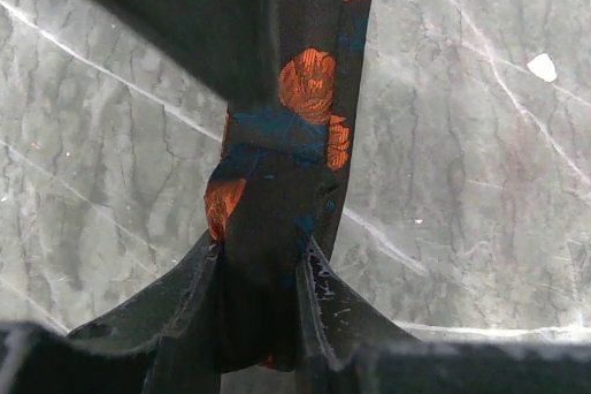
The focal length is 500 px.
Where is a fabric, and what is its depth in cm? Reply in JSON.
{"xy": [277, 181], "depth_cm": 15.0}
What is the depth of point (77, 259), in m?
0.158
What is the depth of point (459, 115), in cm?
16.5
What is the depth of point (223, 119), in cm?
16.7
